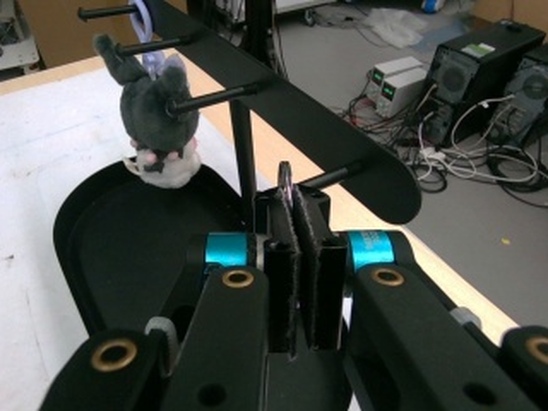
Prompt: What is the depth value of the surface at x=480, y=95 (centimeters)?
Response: ~136.2 cm

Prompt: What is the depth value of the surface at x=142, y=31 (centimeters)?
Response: ~25.1 cm

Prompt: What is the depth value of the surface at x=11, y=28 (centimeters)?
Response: ~178.4 cm

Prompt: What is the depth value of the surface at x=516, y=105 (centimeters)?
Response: ~139.4 cm

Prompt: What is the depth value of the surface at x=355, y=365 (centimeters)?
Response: ~7.4 cm

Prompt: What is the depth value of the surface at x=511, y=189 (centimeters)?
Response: ~136.8 cm

